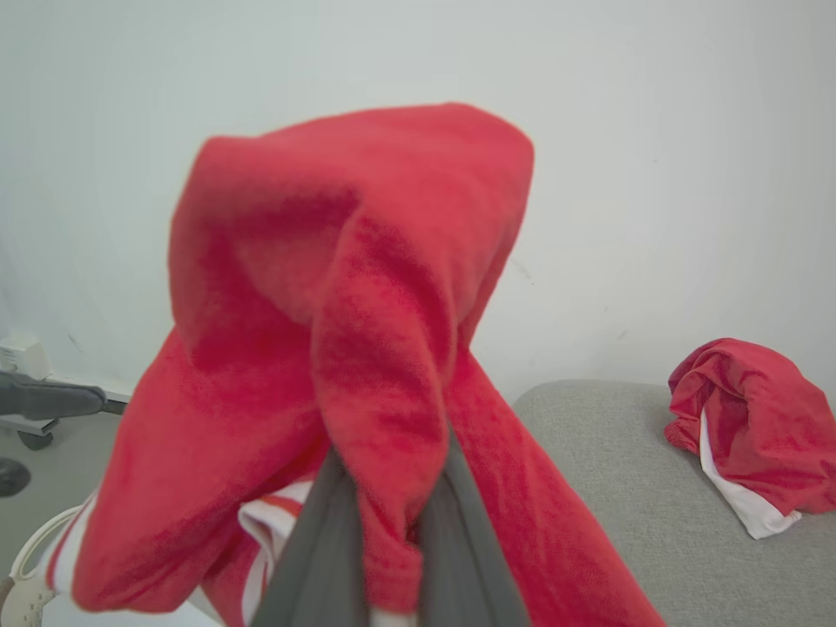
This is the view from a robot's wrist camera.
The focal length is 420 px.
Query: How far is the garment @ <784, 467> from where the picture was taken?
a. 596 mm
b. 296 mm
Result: b. 296 mm
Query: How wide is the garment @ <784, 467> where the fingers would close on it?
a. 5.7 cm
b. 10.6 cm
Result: b. 10.6 cm
